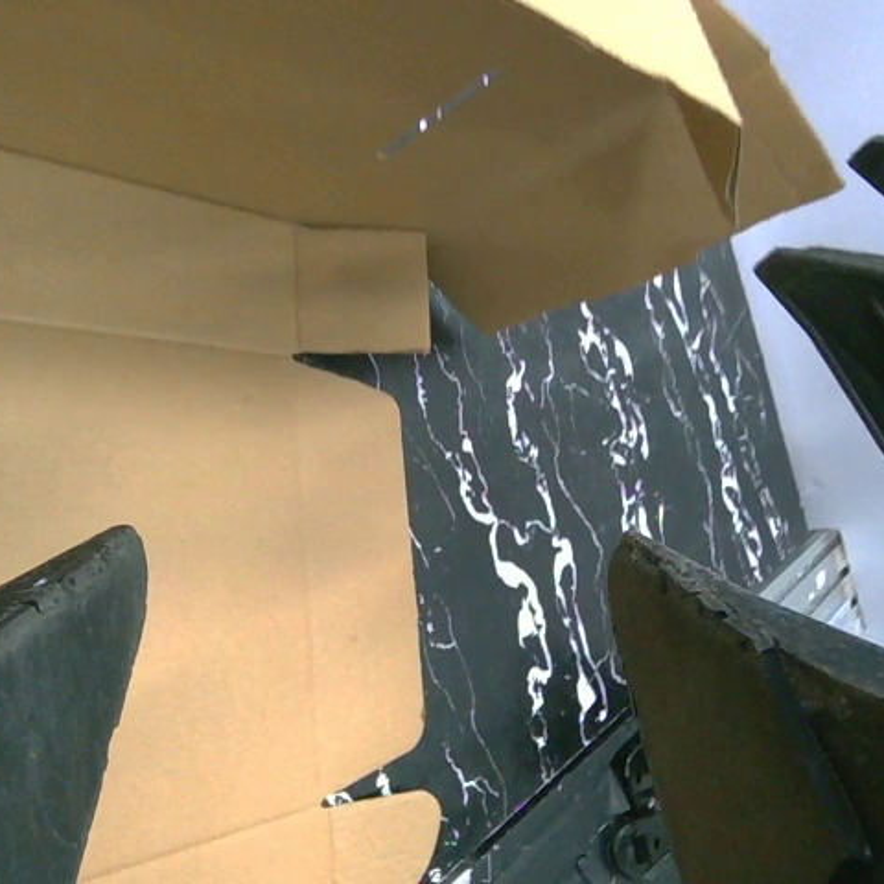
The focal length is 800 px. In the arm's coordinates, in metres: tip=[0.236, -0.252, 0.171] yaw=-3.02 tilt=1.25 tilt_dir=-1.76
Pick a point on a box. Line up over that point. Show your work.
Box: pixel (8, 221)
Spot straight below the gripper: (61, 589)
Offset right in the picture: about -0.032 m
Offset up in the picture: about 0.121 m
Picture right, in the arm's axes = (cos(yaw), sin(yaw)) = (cos(-3.02), sin(-3.02)) = (-0.993, -0.121)
Picture up, in the arm's axes = (-sin(yaw), cos(yaw)) = (0.121, -0.993)
Move = offset right * picture right + offset up * picture up = -0.032 * (-0.993, -0.121) + 0.121 * (0.121, -0.993) = (0.046, -0.116) m
Goal = tip + move = (0.236, -0.252) + (0.046, -0.116) = (0.282, -0.368) m
Length of the move = sqrt(0.046^2 + (-0.116)^2) = 0.125 m
Lined up already (within 0.02 m)? 0.125 >= 0.02, so no
